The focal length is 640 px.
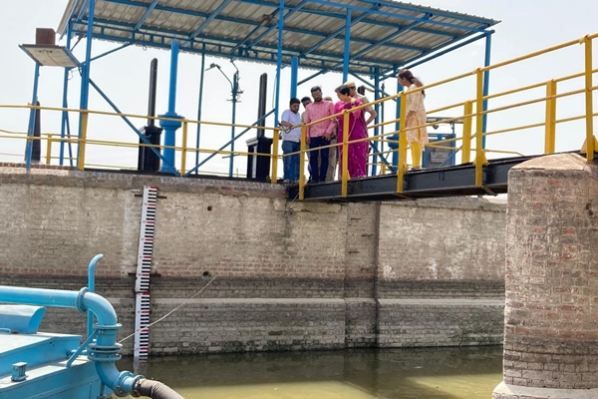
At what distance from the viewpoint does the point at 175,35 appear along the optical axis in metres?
14.5

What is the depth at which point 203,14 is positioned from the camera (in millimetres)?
13344

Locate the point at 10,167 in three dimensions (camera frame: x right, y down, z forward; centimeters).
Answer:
(-440, -49, 973)

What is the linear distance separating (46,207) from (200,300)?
2713 mm

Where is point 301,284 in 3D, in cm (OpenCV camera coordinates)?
(4, 145, 1081)

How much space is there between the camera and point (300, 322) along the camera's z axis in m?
10.6

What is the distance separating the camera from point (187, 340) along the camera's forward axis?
9844 millimetres

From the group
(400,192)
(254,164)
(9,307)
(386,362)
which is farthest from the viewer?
(254,164)

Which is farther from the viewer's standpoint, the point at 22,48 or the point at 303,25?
the point at 303,25

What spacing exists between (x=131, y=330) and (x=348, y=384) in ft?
11.0

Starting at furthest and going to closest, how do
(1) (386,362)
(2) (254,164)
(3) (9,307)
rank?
(2) (254,164) → (1) (386,362) → (3) (9,307)

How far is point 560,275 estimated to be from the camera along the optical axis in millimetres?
5926

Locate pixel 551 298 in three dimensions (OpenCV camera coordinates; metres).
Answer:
(2.35, 0.92, 5.92)

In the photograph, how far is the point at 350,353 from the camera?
10656mm

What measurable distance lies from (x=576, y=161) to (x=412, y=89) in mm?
2842

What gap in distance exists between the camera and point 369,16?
1362 cm

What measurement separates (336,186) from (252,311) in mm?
2479

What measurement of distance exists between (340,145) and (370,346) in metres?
3.82

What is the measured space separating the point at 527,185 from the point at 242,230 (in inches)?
215

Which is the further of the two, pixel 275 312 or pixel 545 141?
pixel 275 312

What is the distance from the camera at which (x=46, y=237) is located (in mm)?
9430

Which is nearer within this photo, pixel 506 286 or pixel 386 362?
pixel 506 286

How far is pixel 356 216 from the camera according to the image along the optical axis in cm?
1133
